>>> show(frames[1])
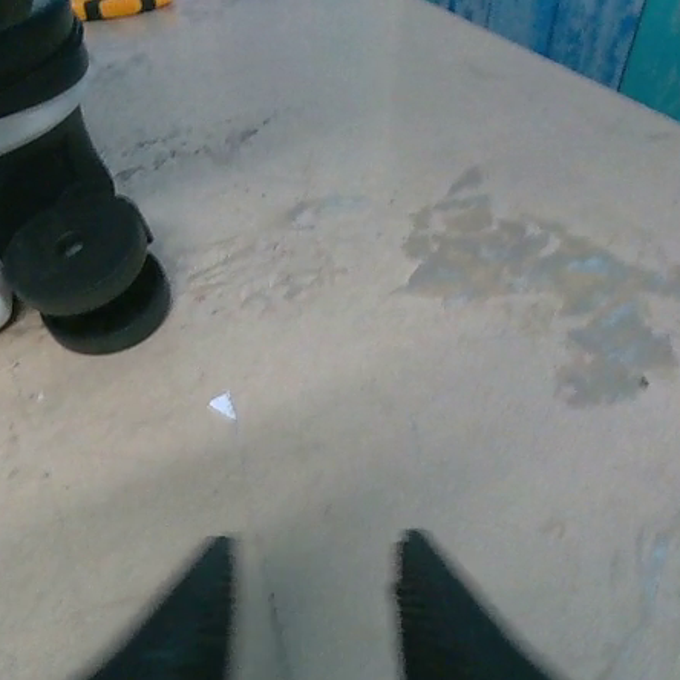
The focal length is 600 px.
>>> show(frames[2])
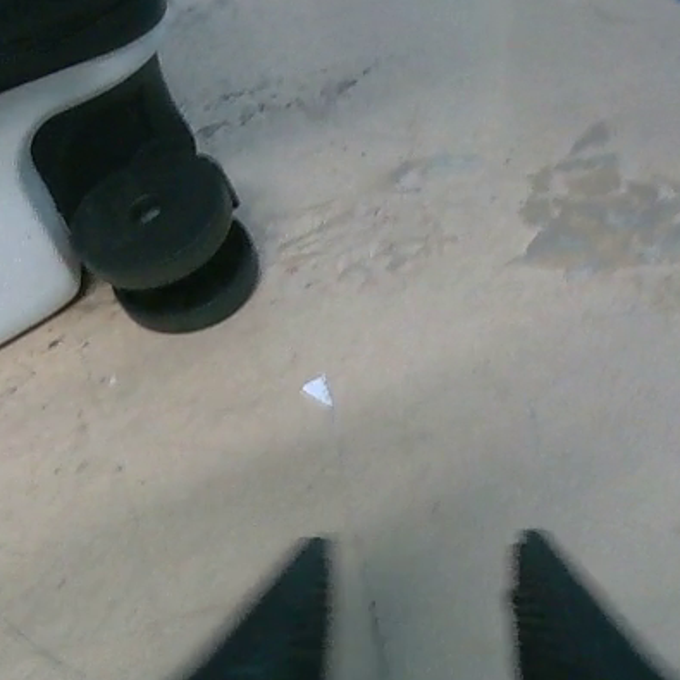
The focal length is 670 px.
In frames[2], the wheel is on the left.
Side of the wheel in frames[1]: left.
